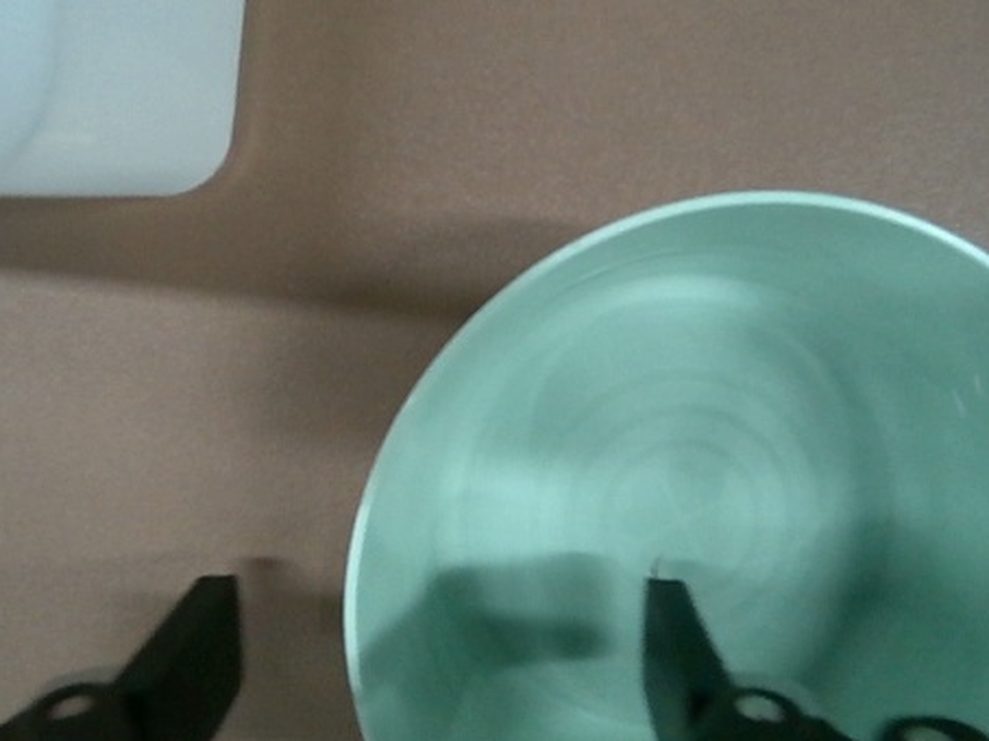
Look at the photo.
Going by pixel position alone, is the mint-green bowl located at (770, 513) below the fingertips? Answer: Nope.
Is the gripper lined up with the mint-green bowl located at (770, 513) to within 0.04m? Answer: Nope
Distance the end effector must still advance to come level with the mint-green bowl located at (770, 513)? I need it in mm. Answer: Roughly 5mm ahead of the tips.
